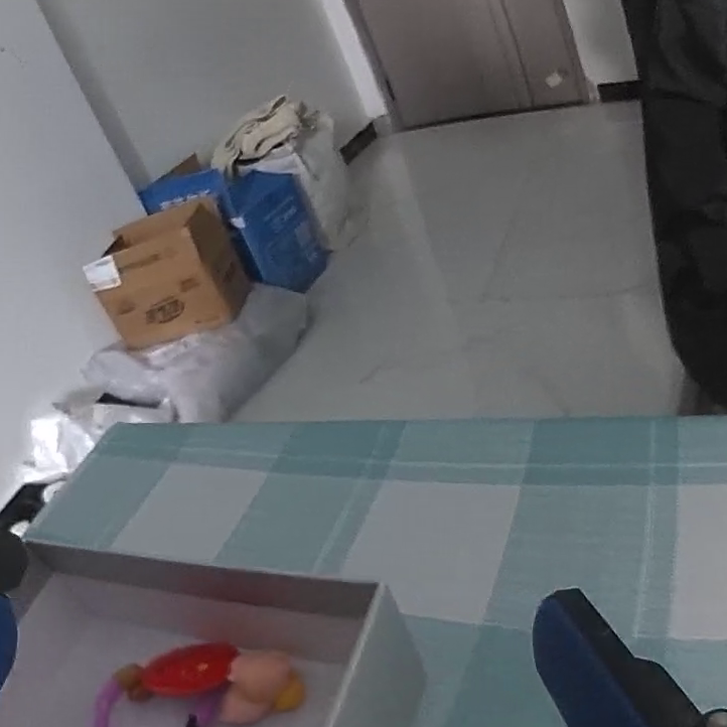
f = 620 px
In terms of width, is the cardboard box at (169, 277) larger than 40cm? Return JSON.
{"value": false}
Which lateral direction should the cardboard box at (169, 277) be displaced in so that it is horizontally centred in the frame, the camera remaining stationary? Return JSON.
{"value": "right"}
